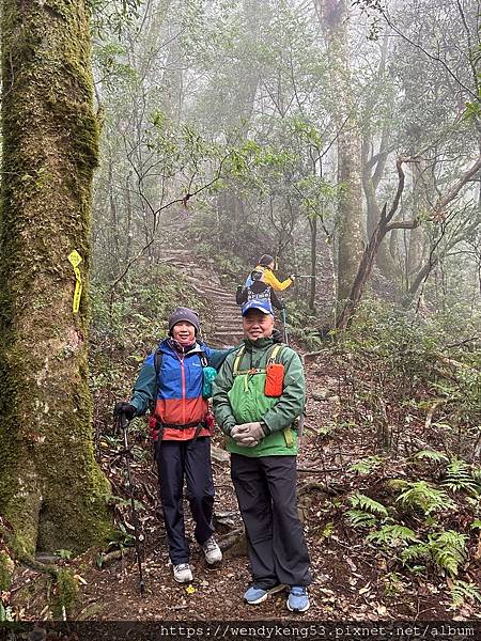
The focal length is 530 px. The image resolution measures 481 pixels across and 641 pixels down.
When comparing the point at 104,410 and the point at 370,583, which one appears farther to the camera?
the point at 104,410

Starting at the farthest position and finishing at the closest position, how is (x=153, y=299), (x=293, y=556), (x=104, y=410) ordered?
1. (x=153, y=299)
2. (x=104, y=410)
3. (x=293, y=556)

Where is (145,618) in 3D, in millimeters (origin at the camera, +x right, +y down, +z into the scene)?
(-657, 2068, 3660)

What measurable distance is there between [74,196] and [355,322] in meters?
9.75

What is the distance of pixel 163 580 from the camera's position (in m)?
4.14

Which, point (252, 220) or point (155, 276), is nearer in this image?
point (155, 276)

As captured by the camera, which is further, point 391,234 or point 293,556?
point 391,234

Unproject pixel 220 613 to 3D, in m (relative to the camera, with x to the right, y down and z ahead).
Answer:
(-0.14, 2.10, 3.77)

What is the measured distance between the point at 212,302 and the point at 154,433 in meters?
11.0

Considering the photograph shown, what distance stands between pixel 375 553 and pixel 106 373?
4639 mm

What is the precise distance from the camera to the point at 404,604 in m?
3.76

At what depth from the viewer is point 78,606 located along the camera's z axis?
370cm

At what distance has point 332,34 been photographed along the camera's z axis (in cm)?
1823

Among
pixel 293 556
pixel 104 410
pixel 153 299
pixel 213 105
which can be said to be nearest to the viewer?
pixel 293 556

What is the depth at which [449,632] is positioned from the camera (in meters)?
3.53

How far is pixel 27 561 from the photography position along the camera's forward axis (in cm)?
377

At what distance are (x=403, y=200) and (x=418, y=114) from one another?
4.06 metres

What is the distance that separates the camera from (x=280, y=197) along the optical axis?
58.5 feet

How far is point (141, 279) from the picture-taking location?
539 inches

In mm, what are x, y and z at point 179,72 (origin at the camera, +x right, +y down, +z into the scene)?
(-2718, -10989, 23297)

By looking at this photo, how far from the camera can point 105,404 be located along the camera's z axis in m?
6.66

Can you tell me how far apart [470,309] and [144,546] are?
12.9 metres

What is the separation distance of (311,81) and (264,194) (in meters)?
4.44
